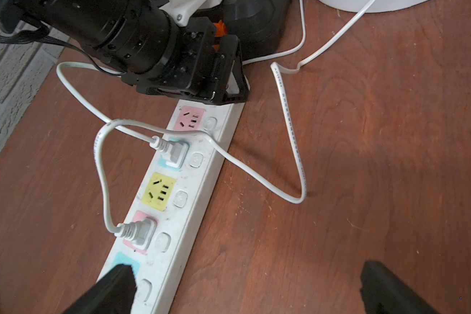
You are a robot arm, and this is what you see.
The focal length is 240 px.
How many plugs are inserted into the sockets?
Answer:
Two plugs.
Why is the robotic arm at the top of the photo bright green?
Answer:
It is not green; it is mainly black.
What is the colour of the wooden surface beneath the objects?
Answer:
The wooden surface is reddish brown.
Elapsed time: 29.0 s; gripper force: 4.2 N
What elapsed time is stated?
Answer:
The stated elapsed time is 29.0 s.
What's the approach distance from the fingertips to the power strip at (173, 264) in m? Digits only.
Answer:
0.094
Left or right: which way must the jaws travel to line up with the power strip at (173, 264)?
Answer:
left
